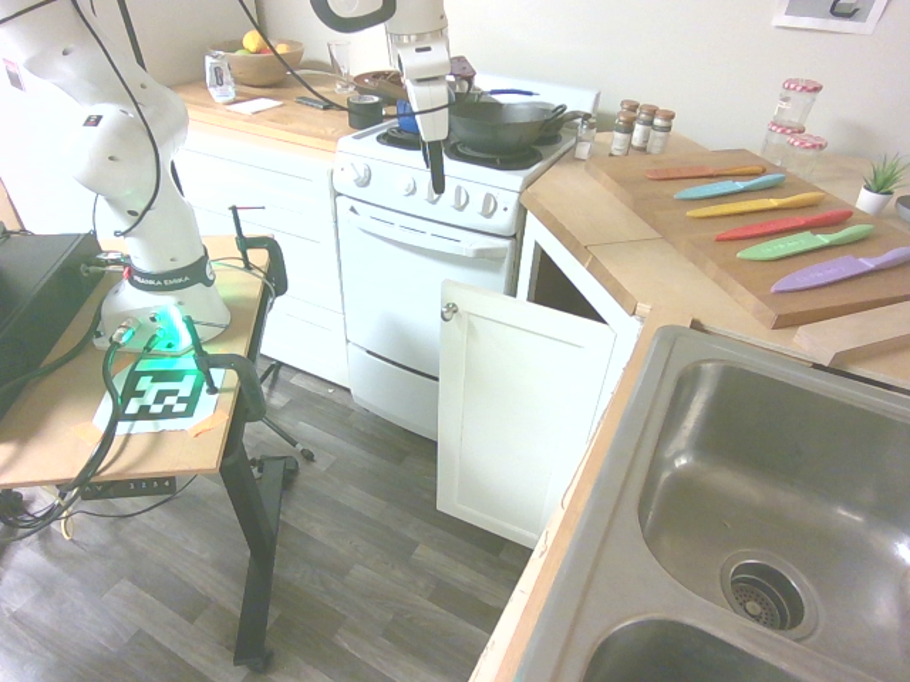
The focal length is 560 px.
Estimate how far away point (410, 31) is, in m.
0.739
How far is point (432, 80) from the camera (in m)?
0.742
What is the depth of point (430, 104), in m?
0.747
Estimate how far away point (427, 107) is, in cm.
74.8
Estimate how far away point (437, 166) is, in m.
0.848
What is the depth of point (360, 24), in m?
0.718
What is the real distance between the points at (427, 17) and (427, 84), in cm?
8.6
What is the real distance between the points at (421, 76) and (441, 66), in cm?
2.9
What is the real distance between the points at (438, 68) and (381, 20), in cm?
9.4
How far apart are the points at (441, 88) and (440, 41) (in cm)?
6.9
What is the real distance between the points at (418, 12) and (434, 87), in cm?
9.5
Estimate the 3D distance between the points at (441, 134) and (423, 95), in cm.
5.6
